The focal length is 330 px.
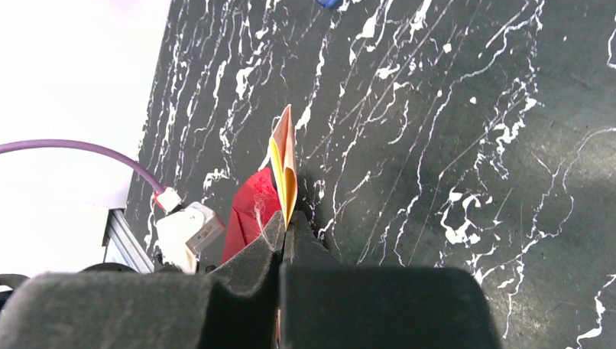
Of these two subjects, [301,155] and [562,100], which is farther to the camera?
[301,155]

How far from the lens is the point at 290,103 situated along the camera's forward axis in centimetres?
37.5

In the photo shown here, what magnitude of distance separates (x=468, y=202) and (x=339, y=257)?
131 mm

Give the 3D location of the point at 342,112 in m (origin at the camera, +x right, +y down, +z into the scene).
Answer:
(0.034, -0.060, 0.328)

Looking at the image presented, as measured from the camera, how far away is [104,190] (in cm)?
67.8

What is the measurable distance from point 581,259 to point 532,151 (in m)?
0.074

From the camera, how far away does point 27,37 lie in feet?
1.629

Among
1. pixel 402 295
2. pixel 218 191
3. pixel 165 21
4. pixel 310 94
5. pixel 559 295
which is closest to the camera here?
pixel 402 295

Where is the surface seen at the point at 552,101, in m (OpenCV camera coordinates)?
(0.162, -0.048, 0.218)

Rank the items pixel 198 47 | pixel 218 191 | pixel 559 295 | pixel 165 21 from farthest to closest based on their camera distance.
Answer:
pixel 165 21 → pixel 198 47 → pixel 218 191 → pixel 559 295

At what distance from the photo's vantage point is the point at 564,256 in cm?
21.1

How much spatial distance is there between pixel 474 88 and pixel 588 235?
122mm

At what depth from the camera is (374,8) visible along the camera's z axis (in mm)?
309

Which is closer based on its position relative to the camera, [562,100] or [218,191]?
[562,100]

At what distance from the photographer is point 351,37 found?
1.063ft

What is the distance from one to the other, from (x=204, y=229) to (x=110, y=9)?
0.466m

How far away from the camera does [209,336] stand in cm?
3.6

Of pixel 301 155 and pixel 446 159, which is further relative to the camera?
pixel 301 155

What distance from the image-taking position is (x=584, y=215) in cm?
20.6

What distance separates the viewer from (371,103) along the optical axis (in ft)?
1.007

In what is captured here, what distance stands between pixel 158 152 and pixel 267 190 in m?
0.325

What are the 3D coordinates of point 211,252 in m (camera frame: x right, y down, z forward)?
(-0.137, 0.111, 0.465)

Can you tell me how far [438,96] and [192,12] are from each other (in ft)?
1.398
